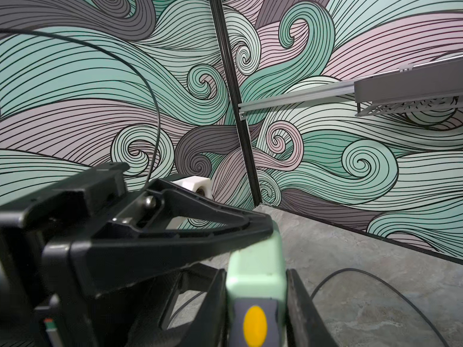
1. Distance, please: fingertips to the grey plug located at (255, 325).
My estimate: 27 millimetres.
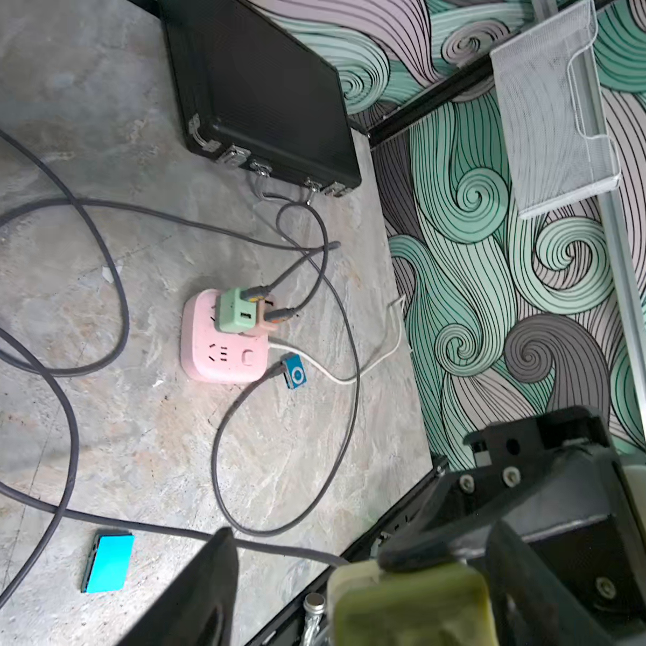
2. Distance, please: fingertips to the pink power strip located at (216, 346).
My estimate: 350 millimetres.
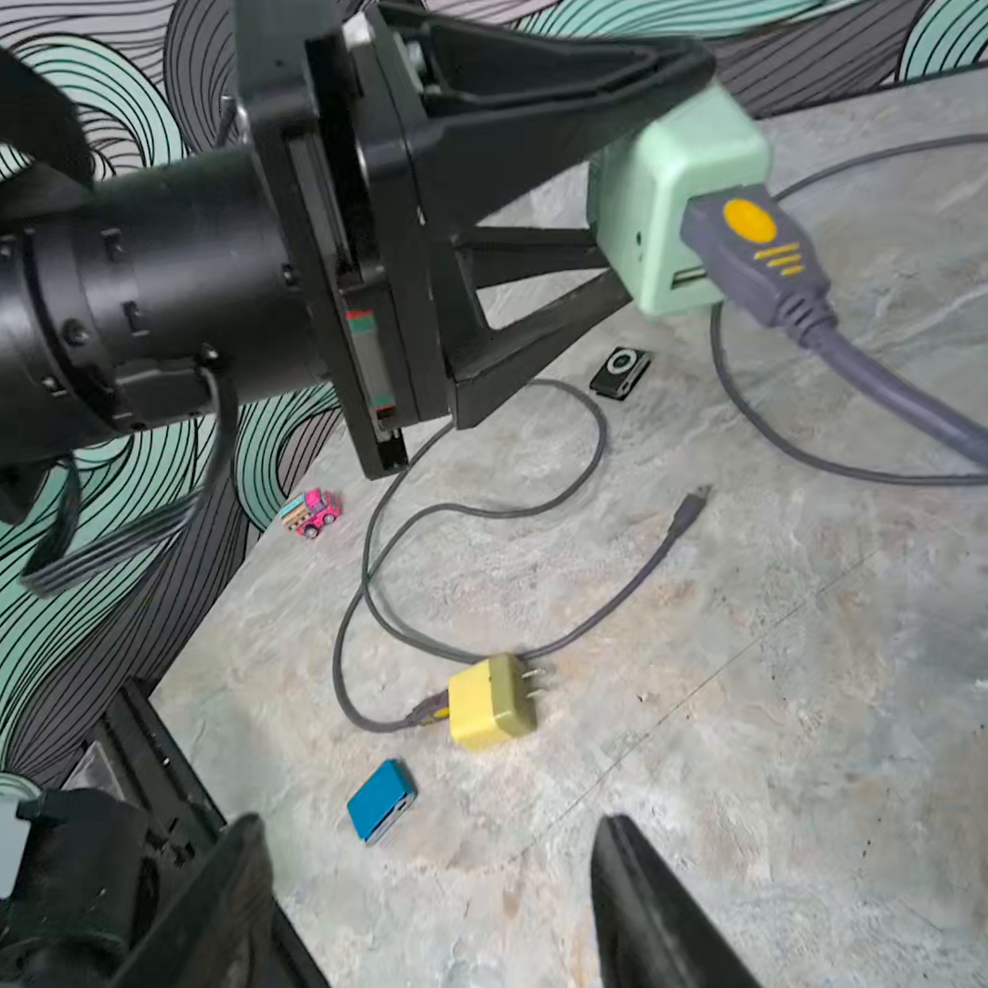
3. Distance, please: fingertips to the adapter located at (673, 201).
My estimate: 127 millimetres.
